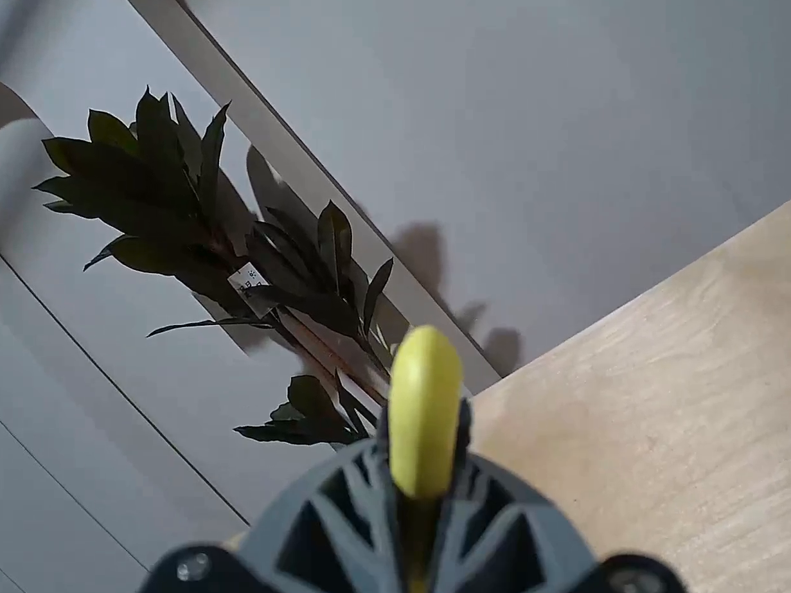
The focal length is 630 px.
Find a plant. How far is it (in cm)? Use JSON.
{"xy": [146, 178], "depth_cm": 137.8}
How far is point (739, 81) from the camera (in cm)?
121.7
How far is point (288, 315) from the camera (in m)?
1.577
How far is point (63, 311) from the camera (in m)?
2.248
